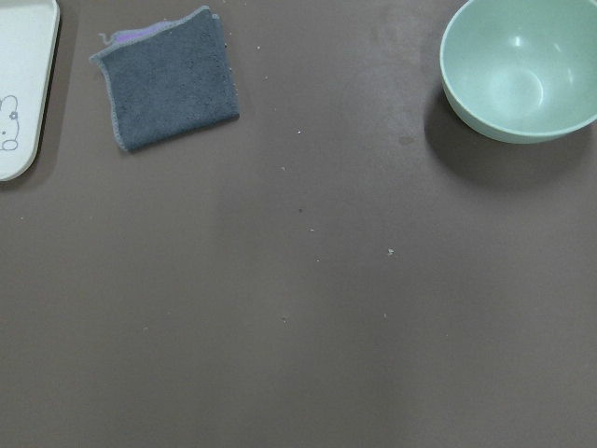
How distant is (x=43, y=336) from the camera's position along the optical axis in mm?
394

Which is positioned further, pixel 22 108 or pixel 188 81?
pixel 22 108

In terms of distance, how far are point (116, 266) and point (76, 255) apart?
1.68 inches

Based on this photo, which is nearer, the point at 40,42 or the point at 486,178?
the point at 486,178

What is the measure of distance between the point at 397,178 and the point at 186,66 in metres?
0.235

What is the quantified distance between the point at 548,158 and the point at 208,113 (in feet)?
0.997

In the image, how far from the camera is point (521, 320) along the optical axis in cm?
33.6

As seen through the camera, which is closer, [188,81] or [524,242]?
[524,242]

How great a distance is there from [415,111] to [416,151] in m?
0.038

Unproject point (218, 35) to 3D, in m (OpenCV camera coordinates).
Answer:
(-0.081, -0.187, 0.431)

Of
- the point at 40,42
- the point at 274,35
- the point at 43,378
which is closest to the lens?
the point at 43,378

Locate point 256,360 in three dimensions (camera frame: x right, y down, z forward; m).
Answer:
(-0.036, 0.115, 0.360)

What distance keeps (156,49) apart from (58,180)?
16.4 centimetres

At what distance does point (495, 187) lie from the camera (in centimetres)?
36.3

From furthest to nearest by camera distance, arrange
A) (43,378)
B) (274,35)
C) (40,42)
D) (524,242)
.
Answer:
(40,42) → (274,35) → (43,378) → (524,242)

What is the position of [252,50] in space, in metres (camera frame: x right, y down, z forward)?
(-0.047, -0.171, 0.431)

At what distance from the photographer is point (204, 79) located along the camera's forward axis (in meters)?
0.419

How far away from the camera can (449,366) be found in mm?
337

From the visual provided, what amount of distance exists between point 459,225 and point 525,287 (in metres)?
0.070

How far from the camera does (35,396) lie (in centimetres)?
38.2

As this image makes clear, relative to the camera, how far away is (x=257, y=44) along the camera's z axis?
431mm

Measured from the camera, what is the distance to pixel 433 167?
37.5 cm

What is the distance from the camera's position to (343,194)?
0.382m
